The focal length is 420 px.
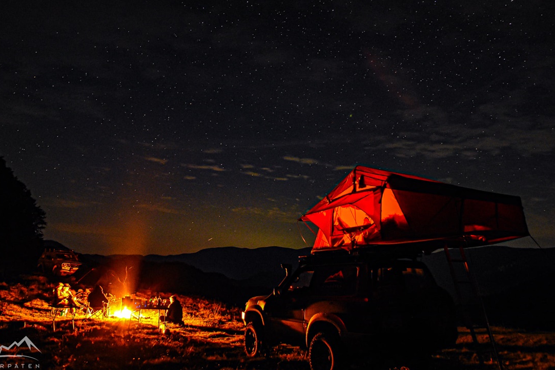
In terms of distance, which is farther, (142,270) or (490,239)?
(142,270)

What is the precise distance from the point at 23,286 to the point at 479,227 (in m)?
20.3

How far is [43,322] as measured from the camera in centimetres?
1232

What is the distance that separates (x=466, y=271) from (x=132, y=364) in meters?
6.62

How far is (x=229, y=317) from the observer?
1749cm

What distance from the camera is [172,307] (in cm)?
1369

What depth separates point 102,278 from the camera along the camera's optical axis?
2095 cm

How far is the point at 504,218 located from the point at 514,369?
9.95 feet

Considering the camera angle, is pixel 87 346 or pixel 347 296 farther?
pixel 87 346

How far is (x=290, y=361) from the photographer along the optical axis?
27.8ft

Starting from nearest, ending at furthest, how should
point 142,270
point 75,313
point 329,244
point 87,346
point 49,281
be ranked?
point 87,346 → point 329,244 → point 75,313 → point 49,281 → point 142,270

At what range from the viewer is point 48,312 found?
49.5 ft

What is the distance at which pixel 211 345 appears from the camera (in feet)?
34.5

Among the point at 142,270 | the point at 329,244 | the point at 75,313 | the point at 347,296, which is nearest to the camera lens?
the point at 347,296

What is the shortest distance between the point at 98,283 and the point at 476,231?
15279 millimetres

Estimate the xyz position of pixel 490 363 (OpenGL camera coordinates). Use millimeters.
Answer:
(4170, -3502, -8258)

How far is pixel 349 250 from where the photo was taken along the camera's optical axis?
8.17 m

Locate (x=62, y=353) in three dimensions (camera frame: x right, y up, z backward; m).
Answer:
(-4.24, -3.32, -8.31)

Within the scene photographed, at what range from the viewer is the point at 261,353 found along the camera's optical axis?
8.58 m

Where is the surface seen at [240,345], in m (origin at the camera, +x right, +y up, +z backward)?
(-0.94, -4.06, -10.69)

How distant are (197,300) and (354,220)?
1542 cm

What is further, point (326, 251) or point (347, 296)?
point (326, 251)

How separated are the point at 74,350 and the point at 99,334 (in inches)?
85.3
